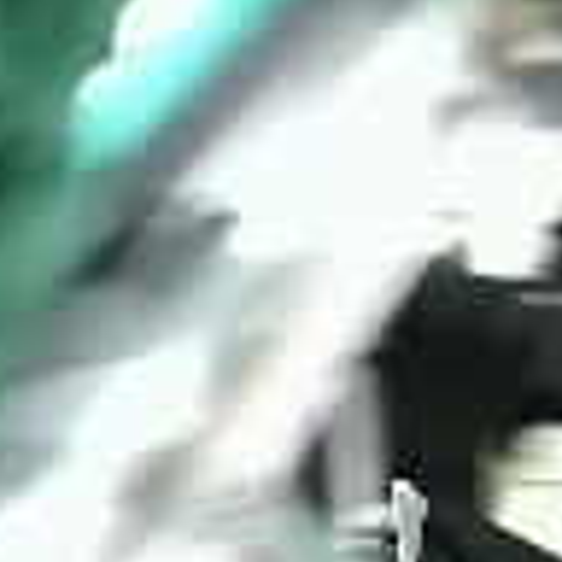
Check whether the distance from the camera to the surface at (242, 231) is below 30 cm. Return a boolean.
false
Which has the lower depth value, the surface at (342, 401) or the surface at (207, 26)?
surface at (207, 26)
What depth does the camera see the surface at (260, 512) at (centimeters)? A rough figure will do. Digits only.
61
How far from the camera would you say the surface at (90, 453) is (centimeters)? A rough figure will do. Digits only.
55
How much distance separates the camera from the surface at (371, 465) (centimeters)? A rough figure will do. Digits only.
77
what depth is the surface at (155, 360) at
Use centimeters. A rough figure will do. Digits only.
57
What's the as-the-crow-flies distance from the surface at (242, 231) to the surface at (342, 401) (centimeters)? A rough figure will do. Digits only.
13
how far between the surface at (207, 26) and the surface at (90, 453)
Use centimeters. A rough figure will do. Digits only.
18
